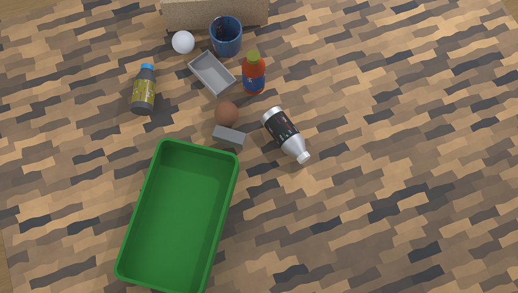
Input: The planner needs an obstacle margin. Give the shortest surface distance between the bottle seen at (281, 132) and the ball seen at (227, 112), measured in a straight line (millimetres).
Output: 52
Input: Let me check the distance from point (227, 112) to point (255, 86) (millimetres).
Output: 98
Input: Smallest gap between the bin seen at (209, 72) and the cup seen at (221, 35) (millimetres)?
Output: 12
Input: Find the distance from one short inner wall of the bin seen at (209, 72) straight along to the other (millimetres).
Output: 107
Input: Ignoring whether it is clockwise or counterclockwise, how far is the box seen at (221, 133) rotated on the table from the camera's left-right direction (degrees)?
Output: 18
